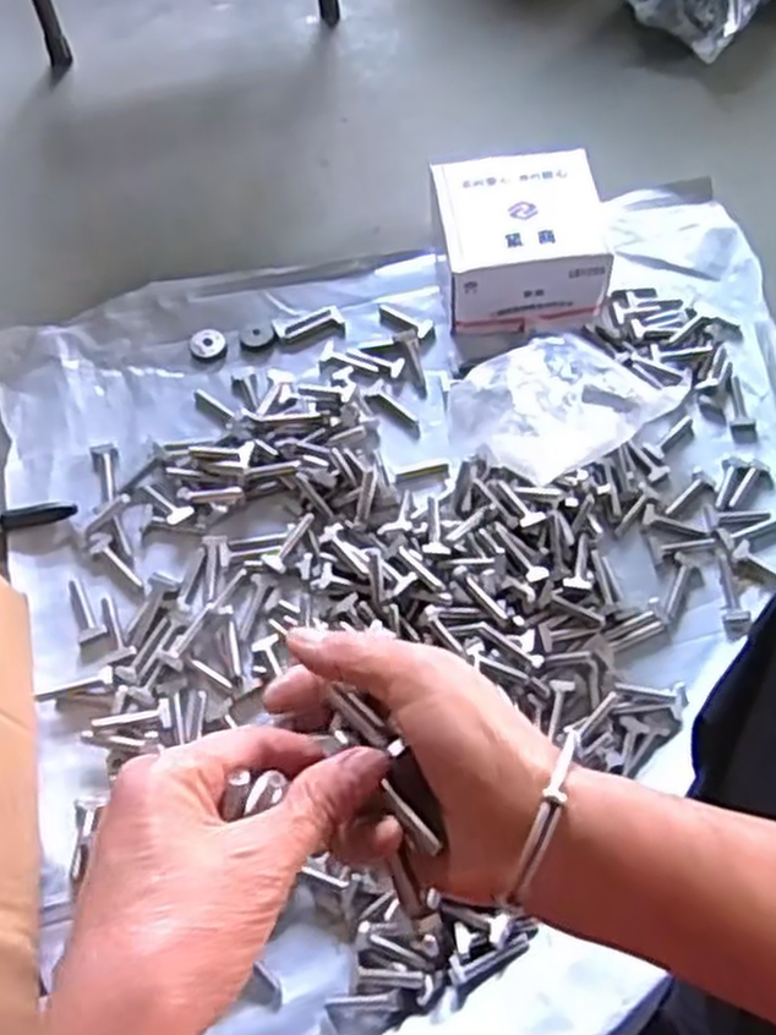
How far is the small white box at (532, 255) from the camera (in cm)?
84.9
